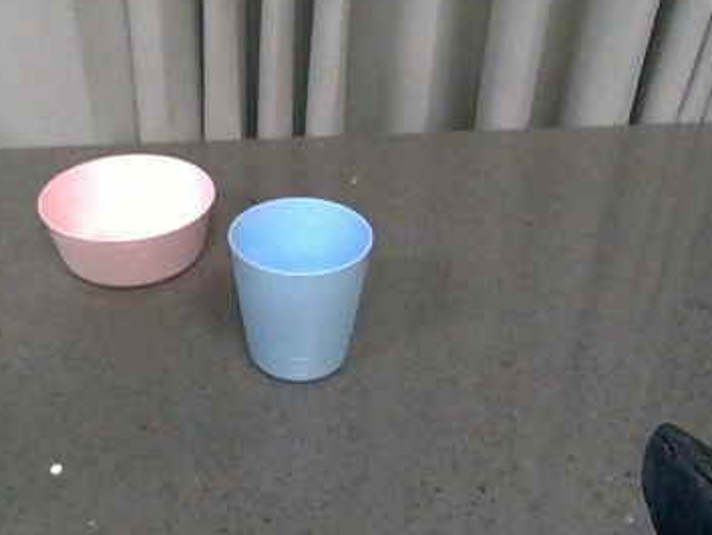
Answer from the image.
What would a ruler say the blue cup seen at [298, 250] is, lengthwise? Answer: 0.10 meters
How much jaw opening does the blue cup seen at [298, 250] require? Answer: 0.07 meters
how far away is the blue cup seen at [298, 250] from the camera in this shot Answer: 0.47 meters
